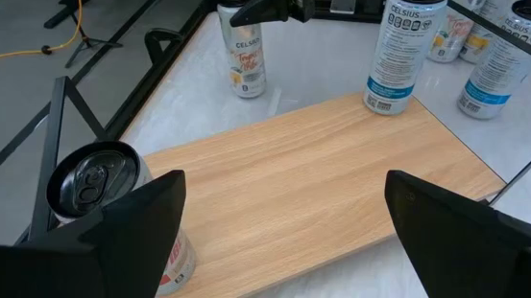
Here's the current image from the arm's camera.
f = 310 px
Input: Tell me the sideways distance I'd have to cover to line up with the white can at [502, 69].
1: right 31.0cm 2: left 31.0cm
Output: 1
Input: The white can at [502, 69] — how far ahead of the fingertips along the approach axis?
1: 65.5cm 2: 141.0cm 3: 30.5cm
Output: 3
